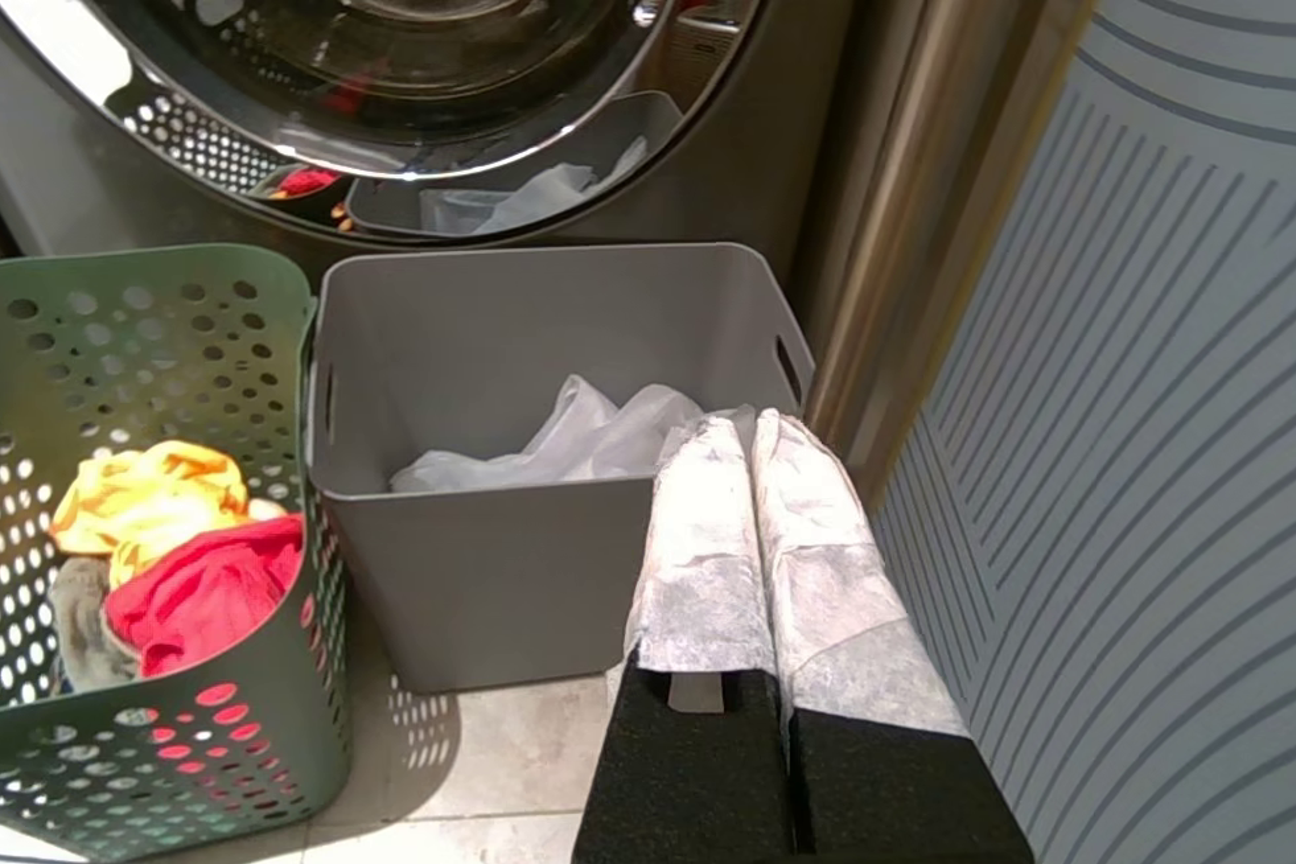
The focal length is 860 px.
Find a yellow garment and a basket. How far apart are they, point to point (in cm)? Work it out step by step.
Yellow garment: pixel (148, 497), depth ≈ 69.5 cm
Basket: pixel (48, 361), depth ≈ 66.2 cm
Gap across the image ≈ 12.2 cm
Depth gap = 69.5 − 66.2 = 3.3 cm
Total distance = √(gap across the image² + depth gap²) = √(12.2² + 3.3²) = 12.6 cm
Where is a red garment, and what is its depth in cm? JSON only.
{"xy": [194, 603], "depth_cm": 58.2}
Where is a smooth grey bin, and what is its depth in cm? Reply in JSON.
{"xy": [494, 572], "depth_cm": 60.7}
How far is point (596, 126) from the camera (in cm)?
63.6
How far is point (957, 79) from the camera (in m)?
0.24
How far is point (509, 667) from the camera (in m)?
0.72
